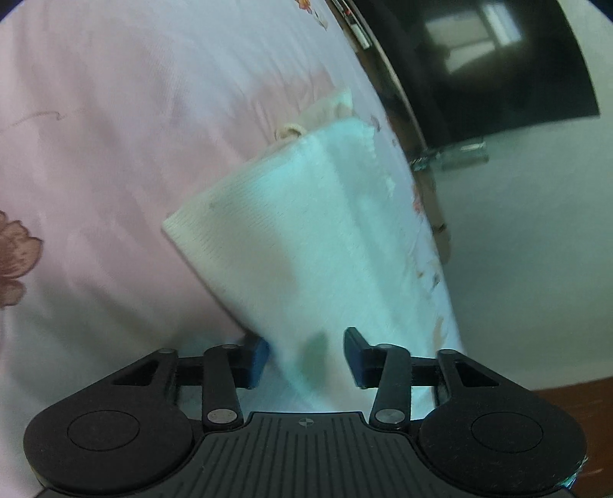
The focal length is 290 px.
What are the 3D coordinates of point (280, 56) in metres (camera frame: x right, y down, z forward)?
(-0.023, -0.186, 0.205)

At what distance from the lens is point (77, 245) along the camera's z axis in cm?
7.9

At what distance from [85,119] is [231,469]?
13.2 centimetres

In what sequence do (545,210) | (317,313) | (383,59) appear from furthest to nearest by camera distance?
(545,210) → (383,59) → (317,313)

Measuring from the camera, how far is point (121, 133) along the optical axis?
96mm

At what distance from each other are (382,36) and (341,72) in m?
0.62

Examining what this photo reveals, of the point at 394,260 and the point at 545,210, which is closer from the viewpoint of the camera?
the point at 394,260

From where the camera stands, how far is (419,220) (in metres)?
0.48

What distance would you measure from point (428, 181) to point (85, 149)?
3.816ft

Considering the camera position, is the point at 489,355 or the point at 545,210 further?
the point at 489,355

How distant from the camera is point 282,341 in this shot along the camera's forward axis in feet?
0.51

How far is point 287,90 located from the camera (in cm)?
20.2

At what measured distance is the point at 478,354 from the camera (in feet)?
4.98

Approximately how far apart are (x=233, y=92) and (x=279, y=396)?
18.5 centimetres

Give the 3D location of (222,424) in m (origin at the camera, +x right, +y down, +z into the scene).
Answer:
(-0.020, 0.038, 0.059)

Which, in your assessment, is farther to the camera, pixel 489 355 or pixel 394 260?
pixel 489 355

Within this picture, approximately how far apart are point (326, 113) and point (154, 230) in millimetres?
204

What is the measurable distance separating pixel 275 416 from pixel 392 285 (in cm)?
25.0

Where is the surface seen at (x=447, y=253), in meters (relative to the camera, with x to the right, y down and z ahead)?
(0.606, -0.048, 1.127)

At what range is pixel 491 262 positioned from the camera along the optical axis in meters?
1.19

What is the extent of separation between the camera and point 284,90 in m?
0.20

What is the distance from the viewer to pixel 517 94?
57.7cm

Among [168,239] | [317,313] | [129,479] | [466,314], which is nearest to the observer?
[129,479]
